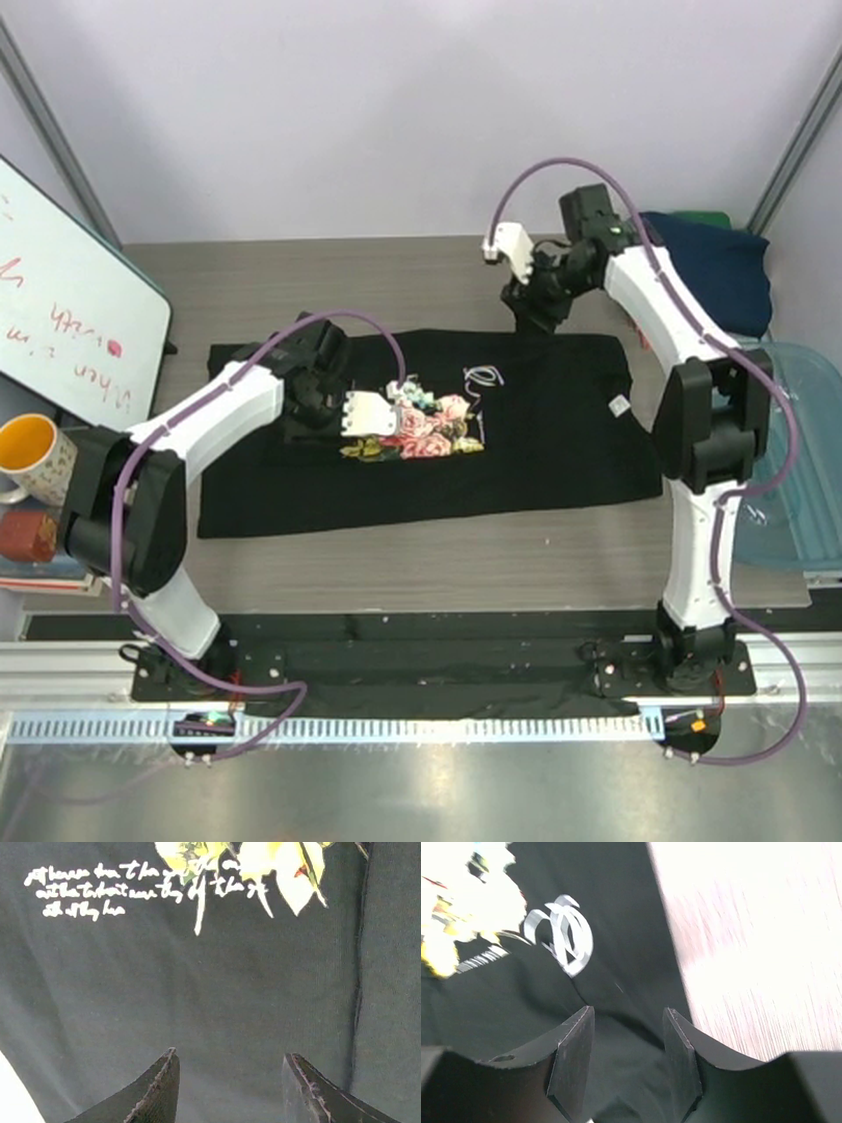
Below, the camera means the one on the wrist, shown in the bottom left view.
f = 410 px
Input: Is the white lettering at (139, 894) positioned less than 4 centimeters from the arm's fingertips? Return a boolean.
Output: False
